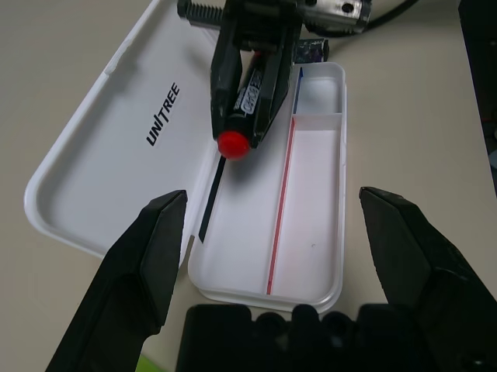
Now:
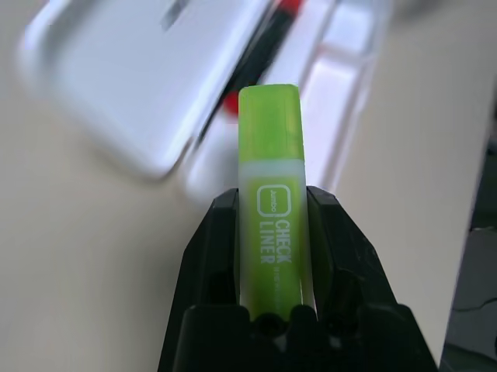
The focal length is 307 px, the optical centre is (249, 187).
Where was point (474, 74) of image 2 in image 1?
[449, 98]
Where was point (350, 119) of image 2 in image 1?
[341, 175]
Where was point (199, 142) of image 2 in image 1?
[202, 238]
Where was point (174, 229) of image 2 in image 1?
hidden
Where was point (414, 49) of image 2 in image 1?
[382, 95]
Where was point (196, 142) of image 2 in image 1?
[199, 240]
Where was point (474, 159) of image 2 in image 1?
[482, 176]
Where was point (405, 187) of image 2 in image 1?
hidden
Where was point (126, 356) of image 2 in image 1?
out of view
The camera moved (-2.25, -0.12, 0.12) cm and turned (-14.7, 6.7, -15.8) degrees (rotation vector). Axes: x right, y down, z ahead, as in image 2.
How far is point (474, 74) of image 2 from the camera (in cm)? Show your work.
Match in image 1: (449, 98)
Lens distortion: small
With the camera's turn undone = (449, 98) rotated by (14.7, -6.7, 15.8) degrees = (443, 72)
Disparity in x = 443 - 474 = -31 px
Pixels from centre = 443 - 249 = 194 px
Depth = (focal length × move right - pixels from centre × move ahead) / disparity = (307 × (-2.25) - 194 × 0.12) / (-31) = (-690.75 - 23.28) / (-31) = -714.03 / (-31) = 23.0 cm
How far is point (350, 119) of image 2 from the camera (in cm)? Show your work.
Match in image 1: (341, 175)
Lens distortion: small
With the camera's turn undone = (341, 175) rotated by (14.7, -6.7, 15.8) degrees = (316, 117)
Disparity in x = 316 - 350 = -34 px
Pixels from centre = 316 - 249 = 67 px
Depth = (focal length × move right - pixels from centre × move ahead) / disparity = (307 × (-2.25) - 67 × 0.12) / (-34) = (-690.75 - 8.04) / (-34) = -698.79 / (-34) = 20.6 cm
